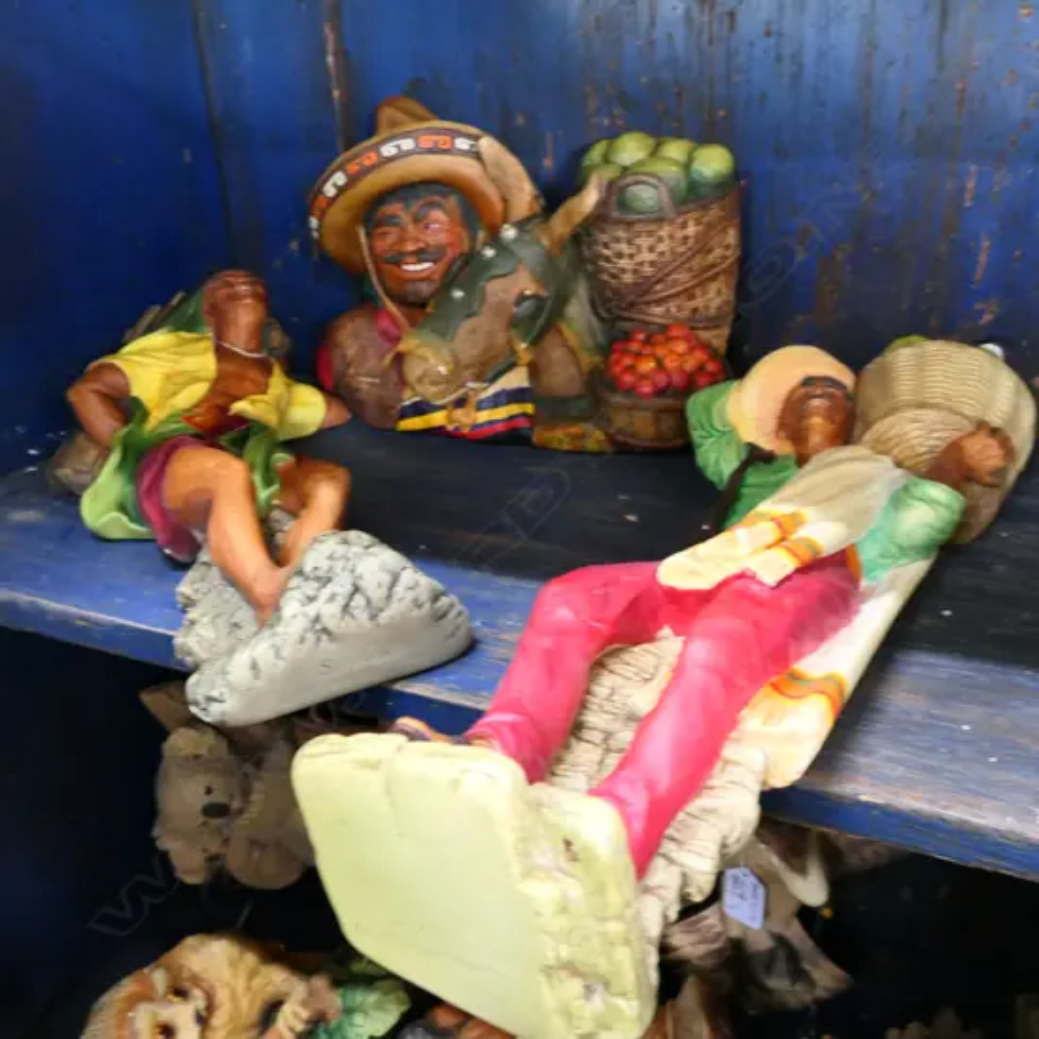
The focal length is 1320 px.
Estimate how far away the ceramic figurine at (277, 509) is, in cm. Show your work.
Opposite edges: (135, 339), (348, 694)
True size ≈ 21.7 cm
Size in pixels = sqrt((348 - 135)^2 + (694 - 339)^2) = 414 px
Distance = focal length * true size / size in pixels = 1320 * 21.7 / 414 = 69.2 cm
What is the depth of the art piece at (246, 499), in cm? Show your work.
Opposite edges: (213, 275), (443, 663)
True size ≈ 23.7 cm
Size in pixels = sqrt((443 - 213)^2 + (663 - 275)^2) = 451 px
Distance = focal length * true size / size in pixels = 1320 * 23.7 / 451 = 69.4 cm
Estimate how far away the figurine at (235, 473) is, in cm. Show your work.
Opposite edges: (137, 338), (347, 695)
True size ≈ 21.7 cm
Size in pixels = sqrt((347 - 137)^2 + (695 - 338)^2) = 414 px
Distance = focal length * true size / size in pixels = 1320 * 21.7 / 414 = 69.2 cm
